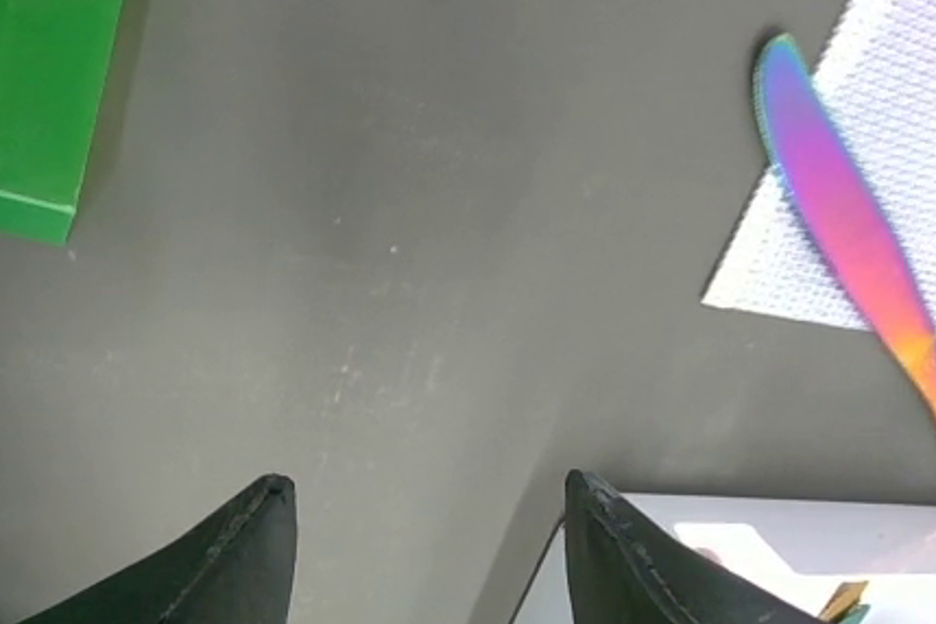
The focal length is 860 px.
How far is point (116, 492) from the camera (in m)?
0.20
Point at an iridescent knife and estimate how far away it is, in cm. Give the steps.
Pixel: (830, 195)
Endpoints: (846, 293), (906, 261)
Apparent size = √((906 - 846)² + (293 - 261)²) = 68 px
Real size ≈ 1.8 cm
Distance from the camera = focal length × real size / apparent size = 860 × 1.8 / 68 = 22.8 cm
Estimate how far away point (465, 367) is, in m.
0.21
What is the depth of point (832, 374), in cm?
25.2
